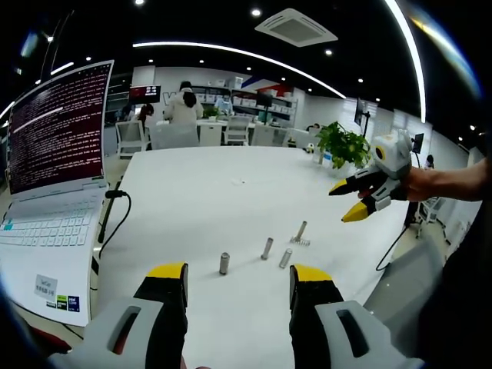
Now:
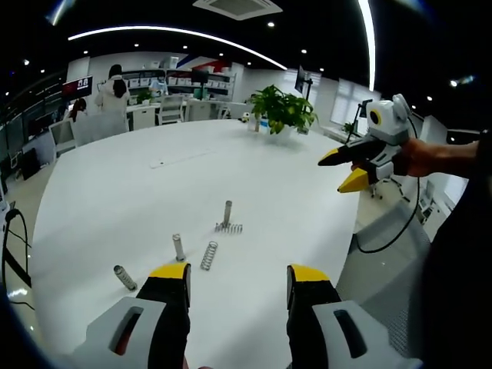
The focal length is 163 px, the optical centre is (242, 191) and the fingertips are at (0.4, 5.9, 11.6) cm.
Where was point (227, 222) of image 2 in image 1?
[300, 237]
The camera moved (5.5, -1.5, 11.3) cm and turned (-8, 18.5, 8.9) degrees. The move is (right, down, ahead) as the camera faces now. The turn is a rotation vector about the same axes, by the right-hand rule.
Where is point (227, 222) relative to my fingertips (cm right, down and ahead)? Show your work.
Match in image 1: (300, 237)
Lens distortion: too large to triangulate
Depth: about 31.2 cm
Right of the camera = (x - centre x) * depth / focal length = (227 - 242) * 31.2 / 163 = -2.9 cm
Down from the camera = (y - centre y) * depth / focal length = (222 - 191) * 31.2 / 163 = 5.9 cm
From the fingertips = (right, down, depth) - fingertips = (-2.9, 5.9, 31.2) - (0.4, 5.9, 11.6) = (-3.3, 0.0, 19.6) cm
Would closing now pinch that exact spot? no
